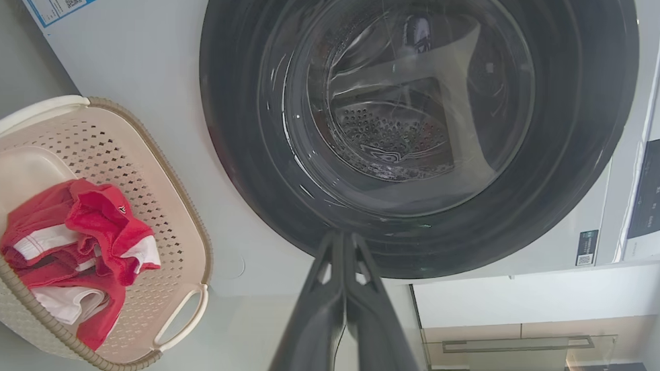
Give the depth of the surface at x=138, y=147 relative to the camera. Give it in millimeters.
About 415 mm.
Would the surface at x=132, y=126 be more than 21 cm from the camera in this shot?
Yes.
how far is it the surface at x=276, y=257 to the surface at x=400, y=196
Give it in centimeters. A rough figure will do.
About 22 cm.
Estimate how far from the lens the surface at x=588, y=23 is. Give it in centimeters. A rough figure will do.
About 30 cm.
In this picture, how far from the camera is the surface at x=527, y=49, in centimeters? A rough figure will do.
About 34 cm.
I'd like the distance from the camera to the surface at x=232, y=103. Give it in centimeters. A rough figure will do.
About 38 cm.
